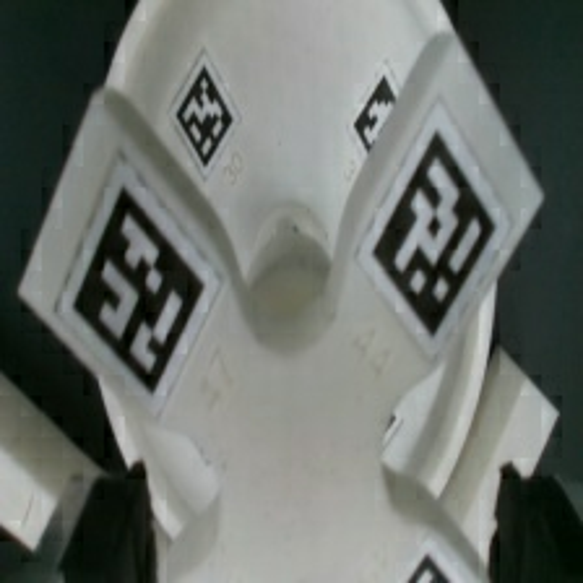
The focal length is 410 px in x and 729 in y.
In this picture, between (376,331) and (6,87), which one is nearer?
(376,331)

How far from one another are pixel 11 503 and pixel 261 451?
0.169 metres

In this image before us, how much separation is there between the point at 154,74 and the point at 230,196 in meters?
0.047

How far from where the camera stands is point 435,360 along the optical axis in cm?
9.3

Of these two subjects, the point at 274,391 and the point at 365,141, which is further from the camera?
the point at 365,141

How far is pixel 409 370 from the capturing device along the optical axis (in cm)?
9.3

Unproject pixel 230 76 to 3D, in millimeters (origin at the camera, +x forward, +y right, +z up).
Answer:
(198, -31, 57)

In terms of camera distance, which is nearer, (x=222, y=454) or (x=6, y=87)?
(x=222, y=454)

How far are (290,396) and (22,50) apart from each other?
18.5 centimetres

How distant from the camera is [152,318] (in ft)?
0.281

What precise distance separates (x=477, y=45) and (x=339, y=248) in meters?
0.149

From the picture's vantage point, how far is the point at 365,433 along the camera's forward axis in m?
0.097

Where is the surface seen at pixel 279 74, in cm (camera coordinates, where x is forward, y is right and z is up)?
(19.8, -0.8, 5.8)

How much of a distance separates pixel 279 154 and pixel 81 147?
0.429 feet

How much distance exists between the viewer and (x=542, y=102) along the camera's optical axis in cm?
20.8

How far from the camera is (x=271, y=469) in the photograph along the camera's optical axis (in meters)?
0.098

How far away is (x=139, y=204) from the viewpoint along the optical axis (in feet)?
0.263

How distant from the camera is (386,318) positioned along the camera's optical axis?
0.090 metres

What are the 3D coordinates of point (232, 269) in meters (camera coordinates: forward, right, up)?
(0.089, -0.014, 0.002)

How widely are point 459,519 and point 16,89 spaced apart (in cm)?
25.0

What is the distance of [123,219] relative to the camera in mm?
81
